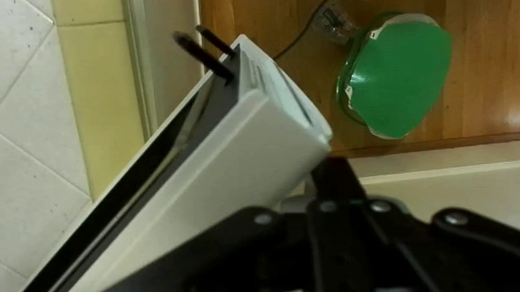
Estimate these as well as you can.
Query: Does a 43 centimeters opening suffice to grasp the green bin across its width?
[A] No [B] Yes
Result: B
